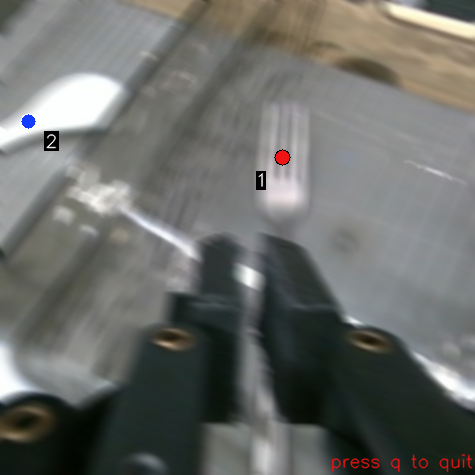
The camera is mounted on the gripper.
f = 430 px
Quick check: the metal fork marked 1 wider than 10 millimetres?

Yes

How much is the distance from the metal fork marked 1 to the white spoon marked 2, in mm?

Roughly 159 millimetres

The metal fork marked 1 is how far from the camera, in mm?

Roughly 247 millimetres

